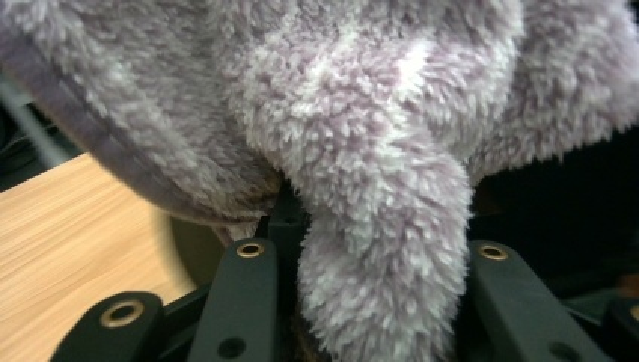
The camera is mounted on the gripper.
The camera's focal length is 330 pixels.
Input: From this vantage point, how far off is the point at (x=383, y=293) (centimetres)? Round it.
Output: Estimated at 6 cm.
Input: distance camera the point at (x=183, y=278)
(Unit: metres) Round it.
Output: Depth: 0.25 m.
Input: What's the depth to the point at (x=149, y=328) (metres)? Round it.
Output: Roughly 0.05 m.
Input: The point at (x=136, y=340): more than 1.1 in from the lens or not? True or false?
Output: True.
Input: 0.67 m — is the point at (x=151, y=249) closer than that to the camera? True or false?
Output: True.
